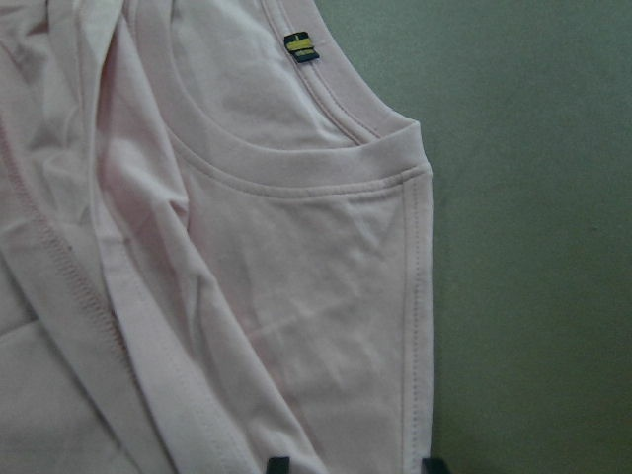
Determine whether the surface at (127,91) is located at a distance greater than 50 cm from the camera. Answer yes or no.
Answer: No
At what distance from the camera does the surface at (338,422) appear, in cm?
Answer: Somewhere near 16.3 cm.
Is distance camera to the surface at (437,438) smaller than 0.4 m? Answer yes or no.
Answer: Yes
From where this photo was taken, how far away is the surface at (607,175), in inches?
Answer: It's 7.6 in away.
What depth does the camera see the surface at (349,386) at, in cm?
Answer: The surface at (349,386) sits about 16.7 cm away.
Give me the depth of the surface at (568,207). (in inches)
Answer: It's roughly 7.4 in from the lens.
